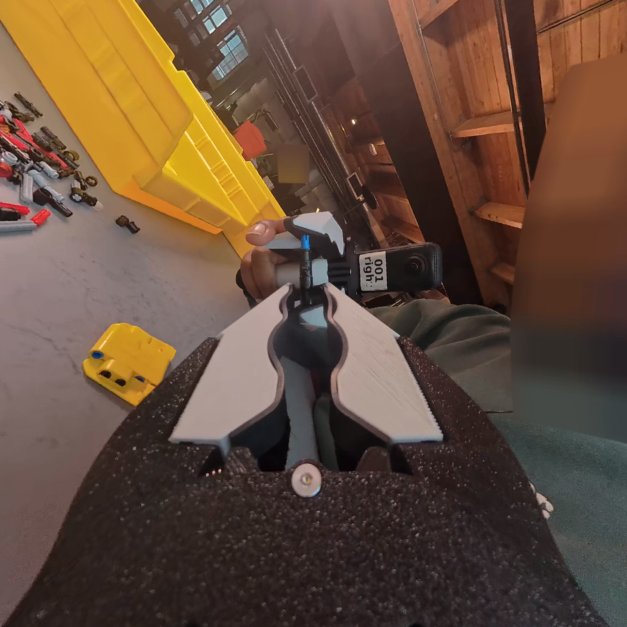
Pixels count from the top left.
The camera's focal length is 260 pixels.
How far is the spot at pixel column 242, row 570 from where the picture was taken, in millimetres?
41 millimeters

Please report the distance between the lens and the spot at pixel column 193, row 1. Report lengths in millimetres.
3330 millimeters

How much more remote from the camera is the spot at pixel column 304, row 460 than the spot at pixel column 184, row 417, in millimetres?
189 millimeters

